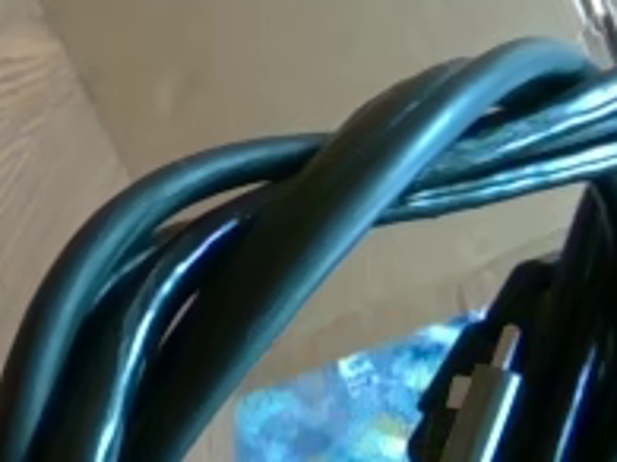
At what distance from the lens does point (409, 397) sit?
1.116 meters

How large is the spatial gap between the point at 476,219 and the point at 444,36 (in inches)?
6.97

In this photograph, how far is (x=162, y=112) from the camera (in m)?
0.977

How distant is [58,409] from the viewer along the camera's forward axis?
0.080m

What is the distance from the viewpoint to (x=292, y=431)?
3.667ft

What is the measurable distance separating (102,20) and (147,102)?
0.087 meters

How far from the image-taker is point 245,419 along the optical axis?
1.105 m

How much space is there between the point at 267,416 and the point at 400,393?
0.451 ft

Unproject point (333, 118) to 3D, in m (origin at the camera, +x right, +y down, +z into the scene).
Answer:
(0.018, -0.103, 0.993)

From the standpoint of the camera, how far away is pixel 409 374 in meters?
1.107

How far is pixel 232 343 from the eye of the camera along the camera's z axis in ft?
0.282

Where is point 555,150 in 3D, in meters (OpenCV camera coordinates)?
(0.026, -0.009, 0.122)

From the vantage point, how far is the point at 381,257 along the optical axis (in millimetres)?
1043

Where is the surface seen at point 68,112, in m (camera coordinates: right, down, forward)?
(-0.206, -0.103, 0.869)

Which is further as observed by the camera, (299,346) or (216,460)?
(299,346)

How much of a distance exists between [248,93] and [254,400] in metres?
0.330

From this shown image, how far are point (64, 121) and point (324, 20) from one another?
26.0cm

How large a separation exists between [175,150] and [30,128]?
10.06 inches

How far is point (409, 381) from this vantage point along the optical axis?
1.110 m
